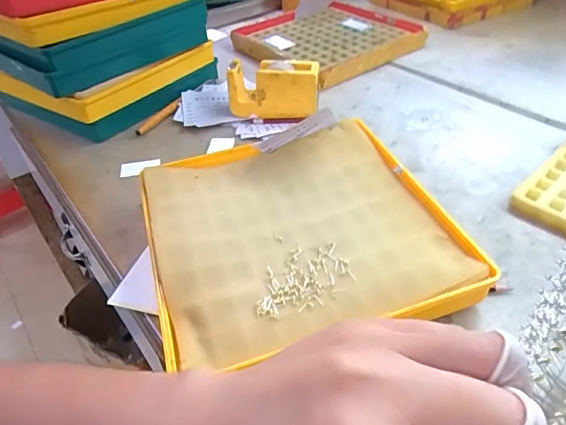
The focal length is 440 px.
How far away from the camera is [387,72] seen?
762 millimetres

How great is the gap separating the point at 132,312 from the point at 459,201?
1.212 ft

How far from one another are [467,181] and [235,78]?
342 mm

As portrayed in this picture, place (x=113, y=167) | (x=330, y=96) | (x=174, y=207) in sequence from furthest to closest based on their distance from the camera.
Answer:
(x=330, y=96) > (x=113, y=167) > (x=174, y=207)

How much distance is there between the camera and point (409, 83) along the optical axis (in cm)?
72.9

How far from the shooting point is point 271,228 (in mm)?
428

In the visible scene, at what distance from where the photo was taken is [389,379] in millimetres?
119

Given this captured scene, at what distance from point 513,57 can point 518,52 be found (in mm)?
34

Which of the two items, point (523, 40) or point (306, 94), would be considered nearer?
point (306, 94)

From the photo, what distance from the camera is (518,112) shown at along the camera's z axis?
63.8cm

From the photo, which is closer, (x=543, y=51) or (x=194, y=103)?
(x=194, y=103)

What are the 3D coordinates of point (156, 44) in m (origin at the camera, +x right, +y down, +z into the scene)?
(-0.185, -0.245, 0.634)

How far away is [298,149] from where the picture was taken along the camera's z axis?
0.519 m

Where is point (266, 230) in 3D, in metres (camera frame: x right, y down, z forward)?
(-0.016, 0.017, 0.424)

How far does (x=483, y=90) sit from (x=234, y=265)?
0.536 m

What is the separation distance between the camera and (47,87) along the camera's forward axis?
0.570m

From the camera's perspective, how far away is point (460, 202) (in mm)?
499

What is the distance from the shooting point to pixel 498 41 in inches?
32.39

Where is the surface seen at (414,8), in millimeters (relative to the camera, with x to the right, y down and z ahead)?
(305, -473, 1010)

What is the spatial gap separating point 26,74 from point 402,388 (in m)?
0.646

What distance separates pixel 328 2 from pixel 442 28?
0.823 feet

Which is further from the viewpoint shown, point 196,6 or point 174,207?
point 196,6

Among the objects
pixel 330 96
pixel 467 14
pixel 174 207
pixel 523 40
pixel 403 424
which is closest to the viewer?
pixel 403 424
